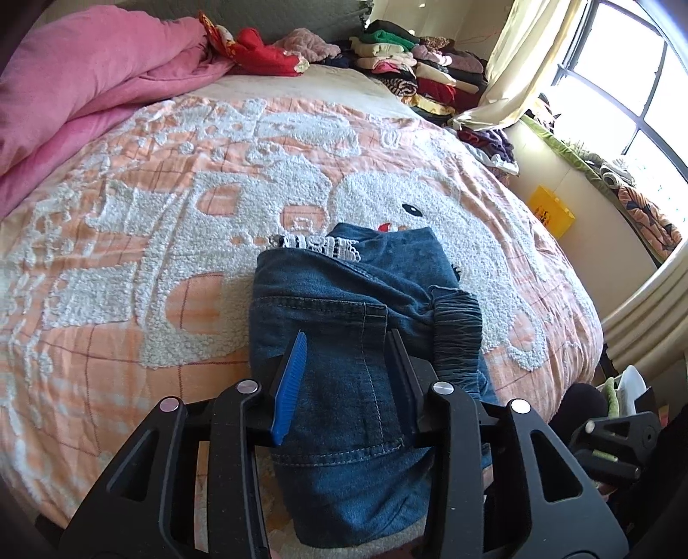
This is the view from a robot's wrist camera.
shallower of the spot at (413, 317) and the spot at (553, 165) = spot at (413, 317)
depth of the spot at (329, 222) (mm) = 275
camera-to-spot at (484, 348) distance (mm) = 227
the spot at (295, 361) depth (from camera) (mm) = 98
